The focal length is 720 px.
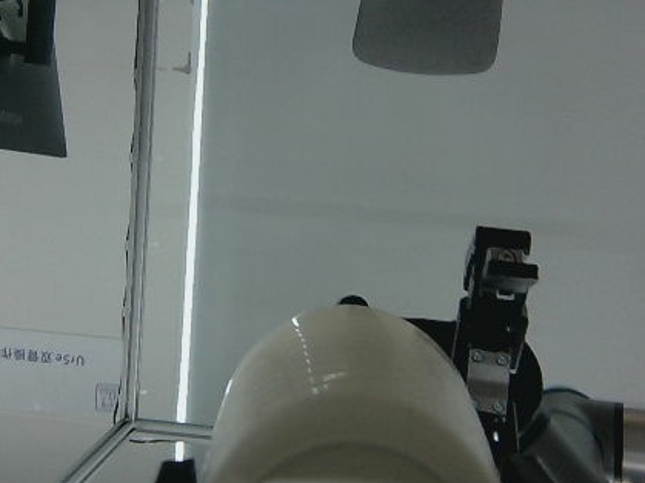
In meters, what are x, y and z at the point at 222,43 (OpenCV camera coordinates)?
(-0.351, -0.695, 2.495)

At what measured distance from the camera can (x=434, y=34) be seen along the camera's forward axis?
2112 mm

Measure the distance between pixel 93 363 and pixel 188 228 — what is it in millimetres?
619

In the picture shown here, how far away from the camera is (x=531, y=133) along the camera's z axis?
244.1 centimetres

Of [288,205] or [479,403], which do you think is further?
[288,205]

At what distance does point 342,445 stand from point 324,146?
2.394 m

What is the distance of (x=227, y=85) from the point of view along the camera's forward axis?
250.7 cm

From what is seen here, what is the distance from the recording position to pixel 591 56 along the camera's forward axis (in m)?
2.400

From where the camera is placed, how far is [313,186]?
2.516 metres

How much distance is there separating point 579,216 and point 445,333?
7.294ft

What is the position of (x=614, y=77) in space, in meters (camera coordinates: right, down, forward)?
(0.967, -0.544, 2.404)

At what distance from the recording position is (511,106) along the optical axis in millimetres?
2436

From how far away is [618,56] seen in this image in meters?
2.396

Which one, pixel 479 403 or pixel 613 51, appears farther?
pixel 613 51

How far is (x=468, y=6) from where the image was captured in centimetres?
212.6

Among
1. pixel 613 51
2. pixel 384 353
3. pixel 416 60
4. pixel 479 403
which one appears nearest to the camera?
pixel 384 353

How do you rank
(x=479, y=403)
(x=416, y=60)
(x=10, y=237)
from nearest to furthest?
1. (x=479, y=403)
2. (x=416, y=60)
3. (x=10, y=237)

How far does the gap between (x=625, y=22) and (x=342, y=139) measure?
1.002m

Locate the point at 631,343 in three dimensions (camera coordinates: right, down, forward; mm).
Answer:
(1053, 349, 2488)

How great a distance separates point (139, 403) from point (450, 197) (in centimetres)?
142.7

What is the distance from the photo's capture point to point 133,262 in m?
1.357

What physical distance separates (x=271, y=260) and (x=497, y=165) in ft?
2.790

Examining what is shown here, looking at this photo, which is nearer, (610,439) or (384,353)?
(384,353)
